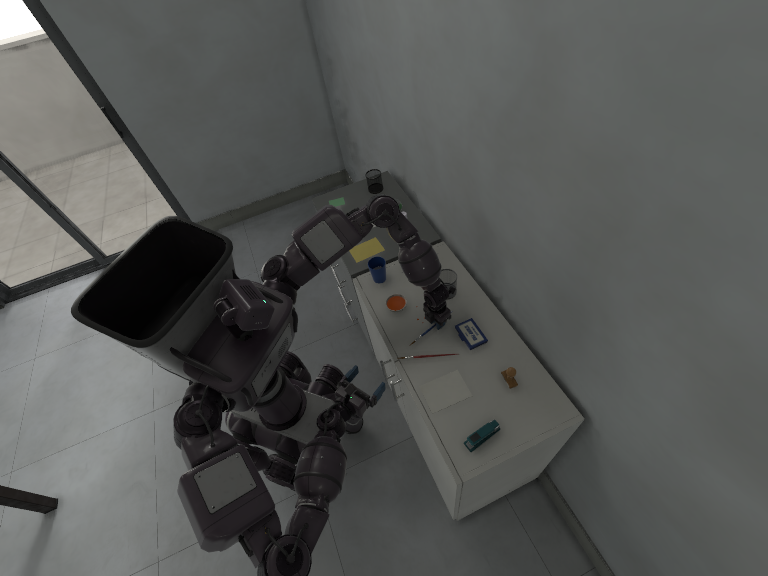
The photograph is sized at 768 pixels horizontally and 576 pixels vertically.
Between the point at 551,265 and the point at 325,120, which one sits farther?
the point at 325,120

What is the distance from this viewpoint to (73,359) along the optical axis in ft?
8.51

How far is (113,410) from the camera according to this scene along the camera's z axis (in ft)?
7.59

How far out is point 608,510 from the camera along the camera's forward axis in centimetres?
130.5

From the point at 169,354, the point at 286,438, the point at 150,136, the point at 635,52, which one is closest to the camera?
the point at 635,52

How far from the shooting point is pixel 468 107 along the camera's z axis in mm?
1137

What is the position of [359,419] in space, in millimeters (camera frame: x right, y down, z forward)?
(-118, 633, 1837)

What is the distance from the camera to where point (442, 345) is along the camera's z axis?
4.613ft

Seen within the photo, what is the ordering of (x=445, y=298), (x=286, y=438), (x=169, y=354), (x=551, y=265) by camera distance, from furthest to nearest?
(x=286, y=438), (x=445, y=298), (x=551, y=265), (x=169, y=354)

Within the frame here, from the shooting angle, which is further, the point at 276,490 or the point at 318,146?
the point at 318,146

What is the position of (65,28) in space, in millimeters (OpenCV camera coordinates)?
(-1720, -1401, 2060)

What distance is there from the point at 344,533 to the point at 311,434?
65.4 centimetres

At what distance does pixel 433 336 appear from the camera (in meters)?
1.43

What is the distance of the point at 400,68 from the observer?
1475mm

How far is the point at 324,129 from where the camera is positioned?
3028 mm

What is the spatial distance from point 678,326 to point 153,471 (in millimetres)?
2419

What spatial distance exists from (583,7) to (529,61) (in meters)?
0.17

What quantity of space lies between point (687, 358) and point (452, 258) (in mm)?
993

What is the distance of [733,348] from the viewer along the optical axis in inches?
25.91

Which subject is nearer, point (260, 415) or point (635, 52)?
point (635, 52)

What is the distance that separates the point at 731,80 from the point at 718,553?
1022mm

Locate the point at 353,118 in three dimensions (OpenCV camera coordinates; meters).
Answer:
(-0.194, -1.077, 2.423)

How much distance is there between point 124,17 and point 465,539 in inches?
126.43
